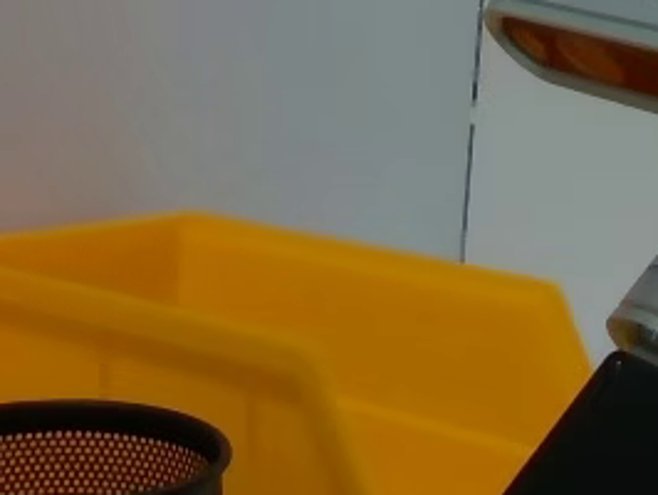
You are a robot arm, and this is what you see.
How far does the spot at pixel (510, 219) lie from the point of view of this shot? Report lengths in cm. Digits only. 90.6
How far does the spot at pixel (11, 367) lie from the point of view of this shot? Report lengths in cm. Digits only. 52.1
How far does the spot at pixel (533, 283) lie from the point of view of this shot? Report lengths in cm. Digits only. 54.3
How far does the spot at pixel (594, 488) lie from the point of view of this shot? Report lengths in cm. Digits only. 32.2
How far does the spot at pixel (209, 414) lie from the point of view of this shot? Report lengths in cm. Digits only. 46.7
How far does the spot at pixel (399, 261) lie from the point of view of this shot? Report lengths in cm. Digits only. 57.7
